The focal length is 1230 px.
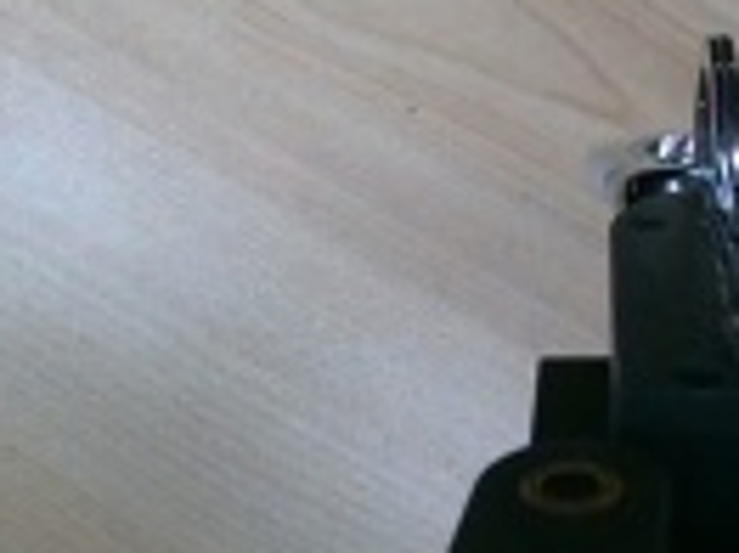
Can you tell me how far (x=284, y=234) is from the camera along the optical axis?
8.35 inches

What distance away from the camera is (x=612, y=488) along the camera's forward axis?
0.239 feet

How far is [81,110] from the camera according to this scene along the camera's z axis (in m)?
0.218

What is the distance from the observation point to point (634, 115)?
196 mm

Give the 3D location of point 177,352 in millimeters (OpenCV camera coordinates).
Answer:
(-31, 13, 219)

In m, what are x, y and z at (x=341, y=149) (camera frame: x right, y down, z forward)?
(-0.004, -0.021, 0.208)

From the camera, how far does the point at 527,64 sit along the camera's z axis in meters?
0.199

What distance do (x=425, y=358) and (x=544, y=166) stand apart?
3.8 cm

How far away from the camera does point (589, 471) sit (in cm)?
7.5

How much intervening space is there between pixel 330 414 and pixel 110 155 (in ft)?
0.187

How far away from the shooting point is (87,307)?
222mm

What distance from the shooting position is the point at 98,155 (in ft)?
0.717

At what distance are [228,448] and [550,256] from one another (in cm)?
6.4

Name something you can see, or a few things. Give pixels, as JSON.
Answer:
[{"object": "small metal ring", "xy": [719, 121]}]
